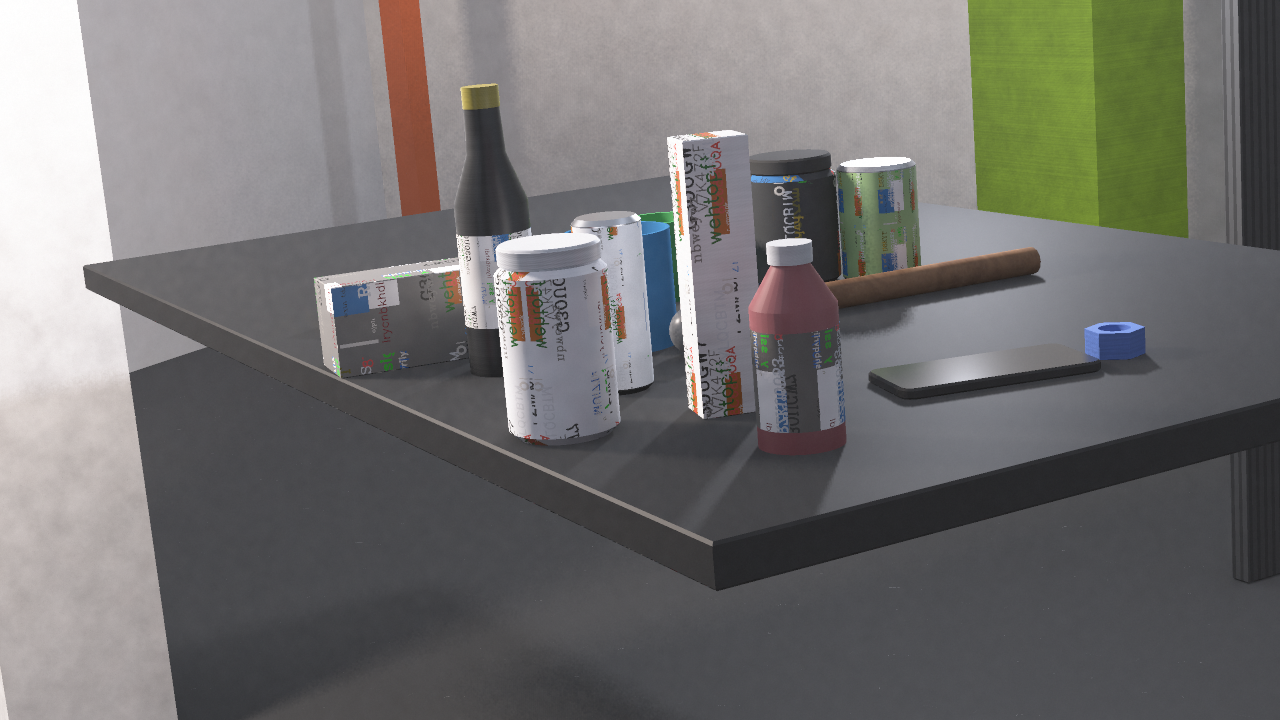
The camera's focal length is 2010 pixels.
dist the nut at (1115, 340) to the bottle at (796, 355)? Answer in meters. About 0.3 meters.
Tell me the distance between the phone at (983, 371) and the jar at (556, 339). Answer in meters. About 0.3 meters.
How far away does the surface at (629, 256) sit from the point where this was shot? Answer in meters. About 1.5 meters.
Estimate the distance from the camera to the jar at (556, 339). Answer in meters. About 1.4 meters.
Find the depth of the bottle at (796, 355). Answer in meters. About 1.3 meters.
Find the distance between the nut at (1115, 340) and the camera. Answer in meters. About 1.5 meters.
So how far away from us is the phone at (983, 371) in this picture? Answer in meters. About 1.5 meters.
